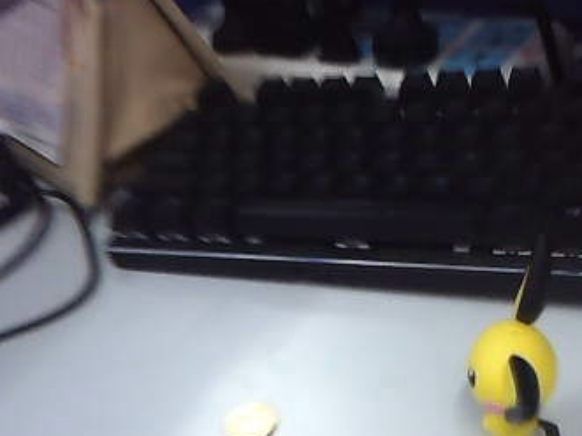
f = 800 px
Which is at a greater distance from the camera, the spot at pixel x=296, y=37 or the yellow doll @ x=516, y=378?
the spot at pixel x=296, y=37
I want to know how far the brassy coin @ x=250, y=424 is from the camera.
30.6 cm
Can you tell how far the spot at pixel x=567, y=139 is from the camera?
35.5 cm
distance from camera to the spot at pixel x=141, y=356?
35.5 cm
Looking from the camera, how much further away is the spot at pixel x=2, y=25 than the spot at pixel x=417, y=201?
14.8 cm
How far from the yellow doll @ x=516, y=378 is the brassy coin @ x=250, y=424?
11.6 cm
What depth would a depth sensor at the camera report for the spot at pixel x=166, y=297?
38.7 cm
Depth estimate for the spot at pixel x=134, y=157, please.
45.8 cm
